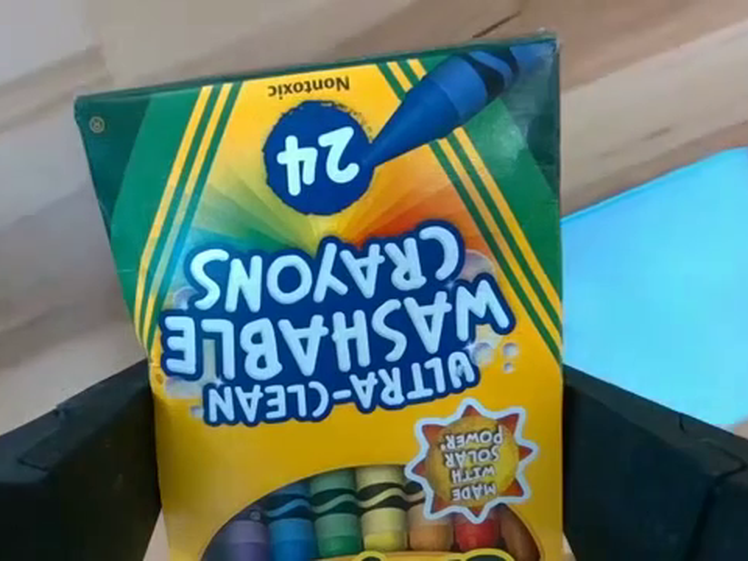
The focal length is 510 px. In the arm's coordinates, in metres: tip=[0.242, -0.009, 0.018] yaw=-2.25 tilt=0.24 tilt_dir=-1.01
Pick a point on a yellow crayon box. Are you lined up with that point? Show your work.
Yellow crayon box: pixel (349, 296)
Where the gripper would land: (360, 373)
Offset right in the picture ≈ -0.007 m
Offset up in the picture ≈ 0.021 m
Picture right, in the arm's axes = (cos(yaw), sin(yaw)) = (cos(-2.25), sin(-2.25)) = (-0.628, -0.778)
Picture up, in the arm's axes = (-sin(yaw), cos(yaw)) = (0.778, -0.628)
Move = offset right * picture right + offset up * picture up = -0.007 * (-0.628, -0.778) + 0.021 * (0.778, -0.628) = (0.021, -0.008) m
New position = tip + move = (0.242, -0.009) + (0.021, -0.008) = (0.263, -0.017) m
Distance to move = sqrt(0.021^2 + (-0.008)^2) = 0.022 m
Lined up (within 0.02 m)? 0.022 >= 0.02, so no
